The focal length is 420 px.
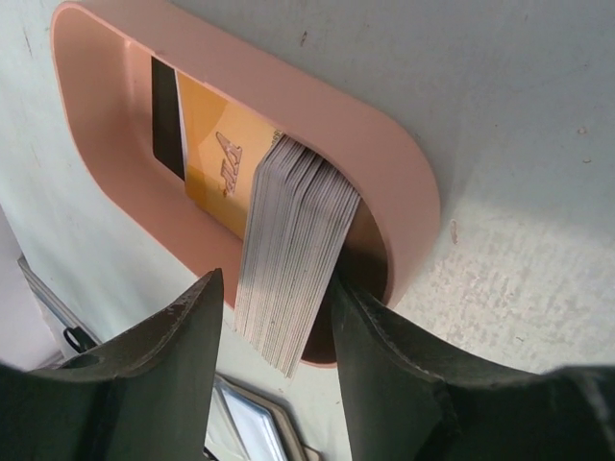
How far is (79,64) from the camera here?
0.19m

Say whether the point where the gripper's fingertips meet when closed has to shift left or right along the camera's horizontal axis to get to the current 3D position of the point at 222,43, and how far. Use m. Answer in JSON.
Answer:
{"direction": "left", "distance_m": 0.021}

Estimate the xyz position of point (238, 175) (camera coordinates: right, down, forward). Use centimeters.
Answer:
(-3.1, -2.5, 18.7)

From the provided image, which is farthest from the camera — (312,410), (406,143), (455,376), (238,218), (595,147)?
(312,410)

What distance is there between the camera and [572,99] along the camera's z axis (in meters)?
0.11

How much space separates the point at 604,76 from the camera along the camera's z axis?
10.5 centimetres

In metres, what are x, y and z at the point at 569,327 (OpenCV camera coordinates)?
(0.085, 0.032, 0.140)

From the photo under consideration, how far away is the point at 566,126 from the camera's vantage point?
0.12m

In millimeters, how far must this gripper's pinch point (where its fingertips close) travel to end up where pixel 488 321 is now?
81

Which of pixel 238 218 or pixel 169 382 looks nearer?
pixel 169 382

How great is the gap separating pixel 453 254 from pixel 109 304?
0.44 meters

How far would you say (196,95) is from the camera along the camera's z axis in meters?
0.18

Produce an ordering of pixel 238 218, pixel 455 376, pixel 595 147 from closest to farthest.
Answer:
pixel 455 376
pixel 595 147
pixel 238 218

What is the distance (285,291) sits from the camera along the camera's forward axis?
0.488 ft

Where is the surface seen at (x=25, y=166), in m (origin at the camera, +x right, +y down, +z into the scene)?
(-0.319, -0.072, 0.446)

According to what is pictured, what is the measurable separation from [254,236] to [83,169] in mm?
262

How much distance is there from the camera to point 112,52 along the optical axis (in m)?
0.20

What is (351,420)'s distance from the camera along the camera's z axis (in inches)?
4.29

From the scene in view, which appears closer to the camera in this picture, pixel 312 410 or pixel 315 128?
pixel 315 128

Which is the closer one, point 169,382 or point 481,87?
point 169,382

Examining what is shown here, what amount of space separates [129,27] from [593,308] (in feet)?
0.60

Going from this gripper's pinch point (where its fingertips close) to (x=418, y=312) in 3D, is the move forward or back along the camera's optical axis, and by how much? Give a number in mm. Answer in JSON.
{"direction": "forward", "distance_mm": 29}

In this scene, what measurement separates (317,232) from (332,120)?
0.04 m

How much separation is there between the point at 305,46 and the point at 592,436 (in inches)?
5.83

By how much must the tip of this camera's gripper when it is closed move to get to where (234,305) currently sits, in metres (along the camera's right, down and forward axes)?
(-0.021, 0.017, 0.034)

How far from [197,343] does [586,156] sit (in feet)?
0.37

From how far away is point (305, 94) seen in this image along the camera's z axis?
13.8 cm
